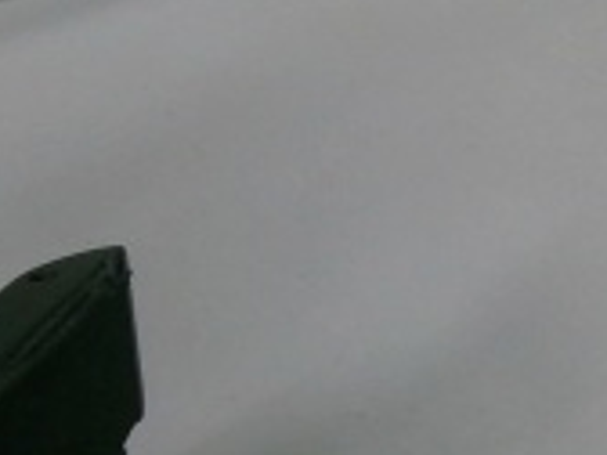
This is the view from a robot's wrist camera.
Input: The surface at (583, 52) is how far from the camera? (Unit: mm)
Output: 193 millimetres
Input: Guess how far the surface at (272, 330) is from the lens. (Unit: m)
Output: 0.145 metres
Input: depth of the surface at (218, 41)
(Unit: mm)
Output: 189 millimetres
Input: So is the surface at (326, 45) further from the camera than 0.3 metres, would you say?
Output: no
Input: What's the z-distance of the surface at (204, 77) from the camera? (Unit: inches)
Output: 7.2 inches
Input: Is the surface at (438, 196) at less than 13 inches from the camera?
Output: yes
